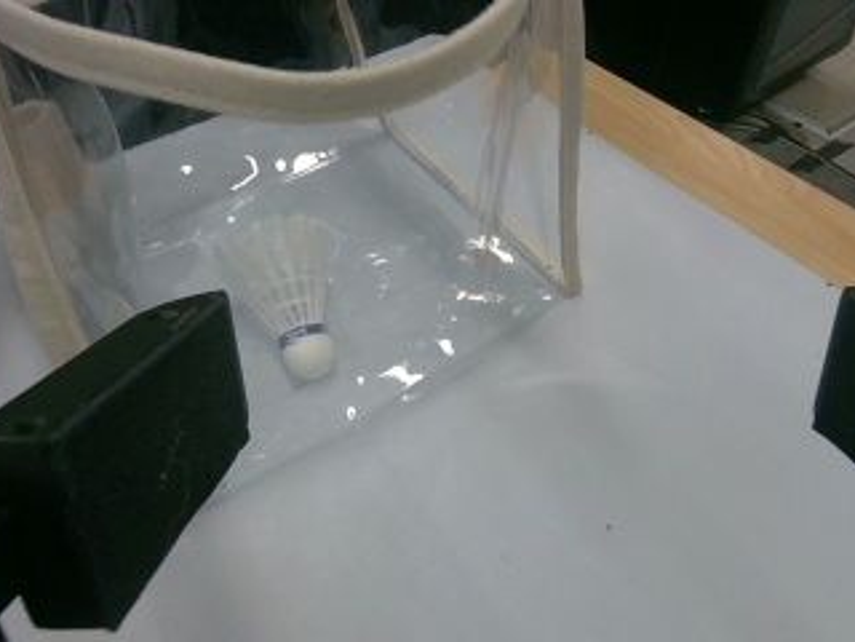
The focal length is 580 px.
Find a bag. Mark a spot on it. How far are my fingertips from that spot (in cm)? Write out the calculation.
Where the fingertips would meet: pixel (533, 365), depth ≈ 11.2 cm
Bag: pixel (340, 180), depth ≈ 40.3 cm
Ahead = object depth − fingertip depth = 40.3 − 11.2 = 29.1 cm
Right of the fingertips ≈ -11.0 cm
Down from the fingertips ≈ -10.7 cm
Straight-line distance = √(ahead² + right² + down²) = √(29.1² + (-11.0)² + (-10.7)²) = 32.9 cm
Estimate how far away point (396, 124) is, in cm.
43.1
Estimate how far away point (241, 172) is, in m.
0.409
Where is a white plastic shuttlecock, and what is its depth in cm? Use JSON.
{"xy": [273, 255], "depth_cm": 36.0}
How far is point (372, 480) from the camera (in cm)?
27.2
